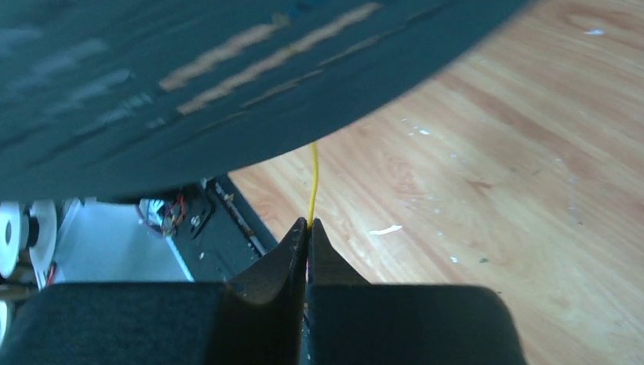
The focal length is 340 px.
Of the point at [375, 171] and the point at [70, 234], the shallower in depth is the point at [375, 171].
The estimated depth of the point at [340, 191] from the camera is 384 millimetres.
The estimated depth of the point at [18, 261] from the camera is 782 millimetres.
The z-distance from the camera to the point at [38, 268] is 831 millimetres.
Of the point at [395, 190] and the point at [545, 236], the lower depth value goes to the point at [545, 236].
